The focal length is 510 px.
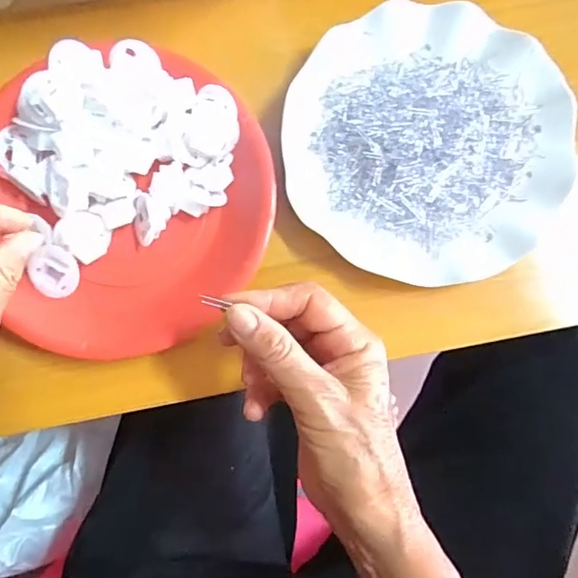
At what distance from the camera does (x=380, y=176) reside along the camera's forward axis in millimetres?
319

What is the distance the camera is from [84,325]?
0.306 meters

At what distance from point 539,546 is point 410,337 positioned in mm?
236

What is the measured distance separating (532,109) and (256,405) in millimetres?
254

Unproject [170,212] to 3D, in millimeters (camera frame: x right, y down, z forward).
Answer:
(-75, -48, 317)

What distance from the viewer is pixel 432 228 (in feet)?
1.053

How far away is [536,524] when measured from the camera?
0.425 m

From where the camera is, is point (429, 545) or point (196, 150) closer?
point (429, 545)

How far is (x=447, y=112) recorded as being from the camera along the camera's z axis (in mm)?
318

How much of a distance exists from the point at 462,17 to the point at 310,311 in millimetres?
233

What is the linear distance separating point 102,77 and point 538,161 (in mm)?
282

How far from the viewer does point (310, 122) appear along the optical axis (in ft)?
1.071

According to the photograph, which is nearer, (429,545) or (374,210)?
(429,545)

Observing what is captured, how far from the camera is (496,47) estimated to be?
33.3 cm

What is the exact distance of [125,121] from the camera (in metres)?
0.313

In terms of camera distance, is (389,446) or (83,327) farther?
(83,327)

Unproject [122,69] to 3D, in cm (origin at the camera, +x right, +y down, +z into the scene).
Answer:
(-10.4, -13.8, 31.4)

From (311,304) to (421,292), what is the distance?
3.87 inches

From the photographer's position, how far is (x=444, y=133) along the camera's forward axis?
0.315 meters

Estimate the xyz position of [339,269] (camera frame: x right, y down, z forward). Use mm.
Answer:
(33, -13, 329)

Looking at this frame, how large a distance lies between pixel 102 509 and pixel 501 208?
1.271 ft
